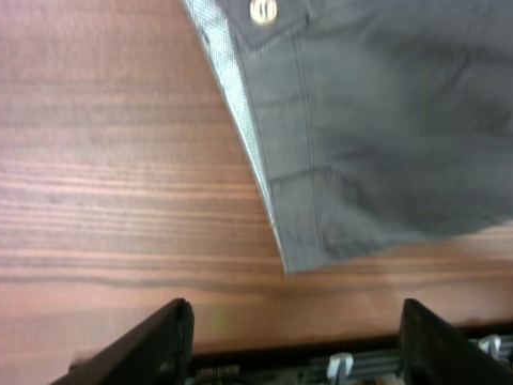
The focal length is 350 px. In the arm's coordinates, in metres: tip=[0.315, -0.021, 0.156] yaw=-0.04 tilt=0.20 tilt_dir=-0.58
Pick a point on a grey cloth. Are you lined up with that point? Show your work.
Grey cloth: at (436, 113)
Spot straight below the gripper: (254, 111)
Gap right in the image ≈ 0.137 m
Gap up in the image ≈ -0.009 m
Image right, in the arm's axes = (cos(yaw), sin(yaw)) = (cos(-0.04), sin(-0.04)) = (0.999, -0.040)
Image up, in the arm's axes = (-sin(yaw), cos(yaw)) = (0.040, 0.999)
Move = gap right * image right + gap up * image up = 0.137 * (0.999, -0.040) + (-0.009) * (0.040, 0.999) = (0.137, -0.014) m
Target = tip + move = (0.315, -0.021) + (0.137, -0.014) = (0.452, -0.035) m
Distance to move = sqrt(0.137^2 + (-0.014)^2) = 0.138 m
Lined up (within 0.02 m)? 0.138 >= 0.02, so no
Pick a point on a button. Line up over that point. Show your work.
Button: at (265, 19)
Spot straight below the gripper: (254, 111)
Gap right in the image ≈ 0.009 m
Gap up in the image ≈ 0.056 m
Image right, in the arm's axes = (cos(yaw), sin(yaw)) = (cos(-0.04), sin(-0.04)) = (0.999, -0.040)
Image up, in the arm's axes = (-sin(yaw), cos(yaw)) = (0.040, 0.999)
Move = gap right * image right + gap up * image up = 0.009 * (0.999, -0.040) + 0.056 * (0.040, 0.999) = (0.011, 0.056) m
Target = tip + move = (0.315, -0.021) + (0.011, 0.056) = (0.326, 0.035) m
Distance to move = sqrt(0.011^2 + 0.056^2) = 0.057 m
Lined up before moving (within 0.02 m)? 0.057 >= 0.02, so no
